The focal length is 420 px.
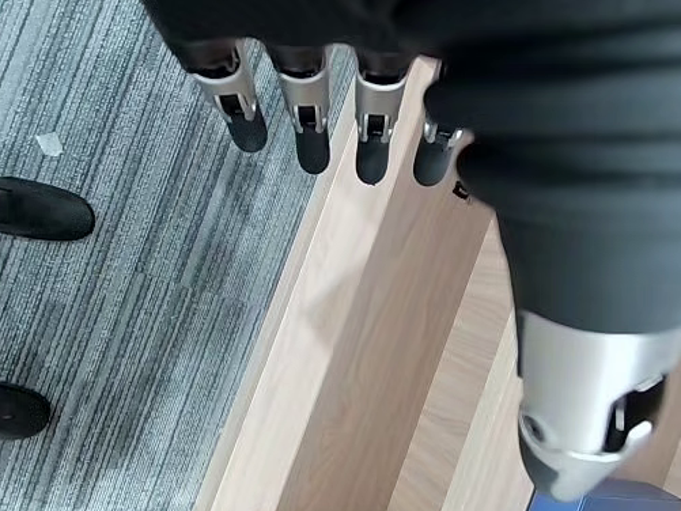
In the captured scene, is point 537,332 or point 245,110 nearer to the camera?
point 537,332

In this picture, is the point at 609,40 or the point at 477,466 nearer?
the point at 609,40

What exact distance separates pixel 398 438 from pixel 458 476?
45.3cm

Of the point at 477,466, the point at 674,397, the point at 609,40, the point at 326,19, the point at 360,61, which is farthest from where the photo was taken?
the point at 674,397

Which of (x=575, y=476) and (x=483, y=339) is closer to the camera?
(x=575, y=476)

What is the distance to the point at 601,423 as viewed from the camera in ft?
0.207

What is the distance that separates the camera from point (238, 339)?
660 mm

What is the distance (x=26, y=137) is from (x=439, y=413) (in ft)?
2.341

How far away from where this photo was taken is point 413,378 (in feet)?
2.459

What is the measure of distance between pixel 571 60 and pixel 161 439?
0.700 metres

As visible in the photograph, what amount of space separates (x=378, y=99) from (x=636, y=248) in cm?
12.0

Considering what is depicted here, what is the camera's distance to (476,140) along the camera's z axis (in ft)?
0.201

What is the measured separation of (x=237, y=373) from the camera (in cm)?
66.3

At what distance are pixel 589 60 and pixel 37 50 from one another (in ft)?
2.104

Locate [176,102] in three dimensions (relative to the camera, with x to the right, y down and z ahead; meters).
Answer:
(-0.220, -0.204, 0.591)

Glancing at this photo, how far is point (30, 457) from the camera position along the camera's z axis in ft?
1.758

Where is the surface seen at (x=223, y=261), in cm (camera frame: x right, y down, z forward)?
(-17.5, 0.9, 63.9)

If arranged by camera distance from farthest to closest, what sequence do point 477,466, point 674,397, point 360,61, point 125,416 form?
point 125,416
point 674,397
point 477,466
point 360,61

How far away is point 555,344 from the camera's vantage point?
62mm

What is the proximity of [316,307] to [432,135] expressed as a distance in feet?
1.718

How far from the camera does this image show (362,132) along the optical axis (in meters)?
0.176

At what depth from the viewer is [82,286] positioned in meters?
0.554

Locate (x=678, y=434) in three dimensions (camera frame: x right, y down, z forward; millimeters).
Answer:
(382, 202, 466)
